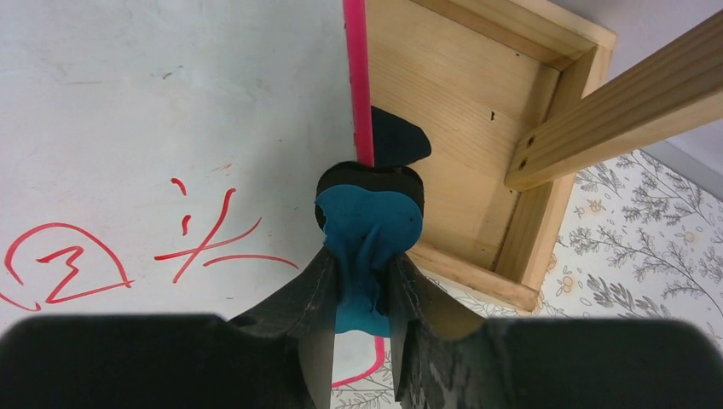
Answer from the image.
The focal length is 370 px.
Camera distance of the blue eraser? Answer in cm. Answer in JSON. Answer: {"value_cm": 11.9}
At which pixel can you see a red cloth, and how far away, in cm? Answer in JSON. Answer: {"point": null, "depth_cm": null}
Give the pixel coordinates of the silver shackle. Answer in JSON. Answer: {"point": null}
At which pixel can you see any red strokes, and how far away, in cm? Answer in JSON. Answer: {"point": [208, 238], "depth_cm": 13.4}
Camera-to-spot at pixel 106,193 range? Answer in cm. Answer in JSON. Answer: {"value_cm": 11.3}
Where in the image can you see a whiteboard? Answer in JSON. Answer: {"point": [128, 102]}
